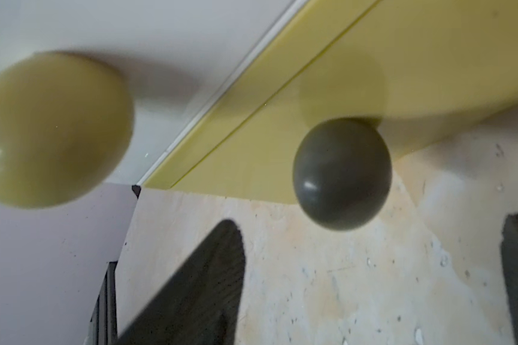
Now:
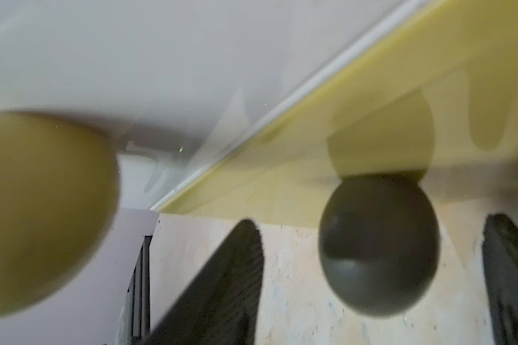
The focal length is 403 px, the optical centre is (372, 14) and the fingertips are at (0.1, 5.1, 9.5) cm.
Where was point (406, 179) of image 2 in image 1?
[365, 122]
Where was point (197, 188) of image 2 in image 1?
[190, 147]
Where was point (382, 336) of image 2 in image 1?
[349, 282]
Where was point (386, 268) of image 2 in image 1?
[349, 185]
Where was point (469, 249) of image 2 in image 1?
[420, 191]
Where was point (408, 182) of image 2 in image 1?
[367, 124]
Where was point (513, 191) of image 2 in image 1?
[452, 135]
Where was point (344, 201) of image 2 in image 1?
[311, 141]
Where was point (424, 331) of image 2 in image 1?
[384, 267]
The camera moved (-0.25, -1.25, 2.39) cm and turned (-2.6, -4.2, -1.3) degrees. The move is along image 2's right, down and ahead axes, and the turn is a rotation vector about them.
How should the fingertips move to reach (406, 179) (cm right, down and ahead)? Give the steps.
Match in image 1: (365, 122)
Lens distortion: small
With the camera's turn undone = (365, 122) rotated by (2.6, 4.2, 1.3) degrees = (392, 103)
Shift in y = 103 - 179 = -76 px
Pixels from centre = 103 - 14 = 89 px
Depth = (focal length * move down - pixels from centre * move ahead) / shift = (403 * (-1.25) - 89 * 2.39) / (-76) = (-503.75 - 212.71) / (-76) = -716.46 / (-76) = 9.4 cm
Right of the camera ~ 0.8 cm
Down from the camera ~ 3.6 cm
Offset = (right, down, depth) - fingertips = (0.8, 3.6, 9.4) - (0.1, 5.1, 9.5) = (0.7, -1.5, -0.1) cm
Between the fingers? maybe
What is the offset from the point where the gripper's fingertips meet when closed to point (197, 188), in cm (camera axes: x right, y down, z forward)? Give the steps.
Match in image 1: (190, 147)
Lens distortion: small
With the camera's turn undone = (190, 147) rotated by (2.6, 4.2, 1.3) degrees = (224, 120)
Shift in y = 120 - 188 = -68 px
Pixels from centre = 120 - 14 = 106 px
Depth = (focal length * move down - pixels from centre * move ahead) / shift = (403 * (-1.25) - 106 * 2.39) / (-68) = (-503.75 - 253.34) / (-68) = -757.09 / (-68) = 11.1 cm
Right of the camera ~ -4.8 cm
Down from the camera ~ 4.5 cm
Offset = (right, down, depth) - fingertips = (-4.8, 4.5, 11.1) - (0.1, 5.1, 9.5) = (-4.9, -0.6, 1.6) cm
Between the fingers? no
